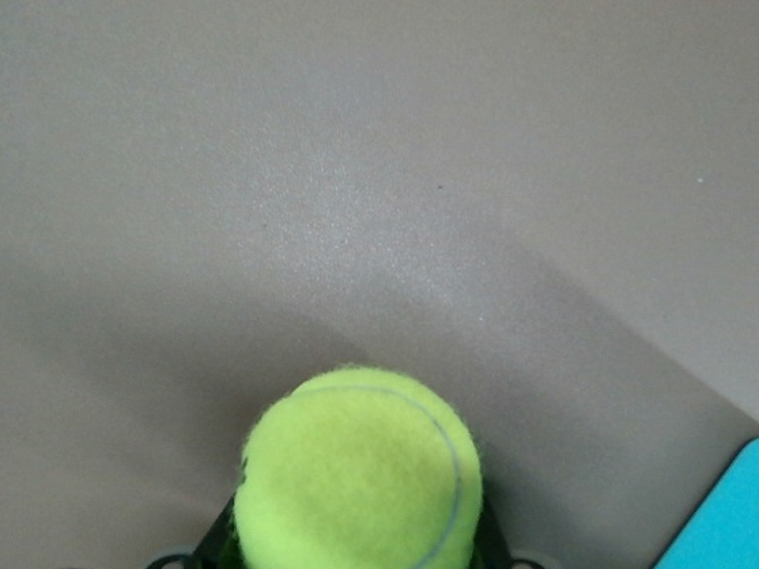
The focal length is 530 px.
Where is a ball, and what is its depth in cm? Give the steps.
Location: (359, 493)
Endpoints: (239, 484), (475, 528)
Apparent span = sqrt((475 - 239)^2 + (528 - 484)^2) = 240 px
Real span ≈ 6.1 cm
Distance from the camera = focal length * real span / apparent span = 530 * 6.1 / 240 = 13.5 cm
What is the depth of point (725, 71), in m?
0.181
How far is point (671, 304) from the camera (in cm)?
18.1
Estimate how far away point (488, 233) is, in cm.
17.5
